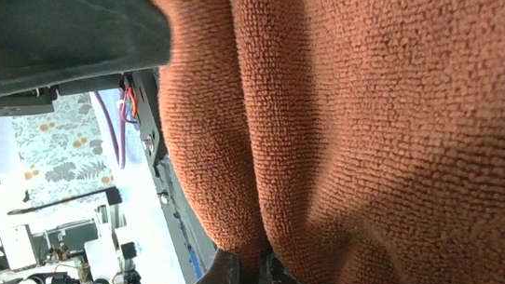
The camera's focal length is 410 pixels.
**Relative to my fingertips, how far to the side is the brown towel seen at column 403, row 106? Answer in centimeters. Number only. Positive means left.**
-3.2

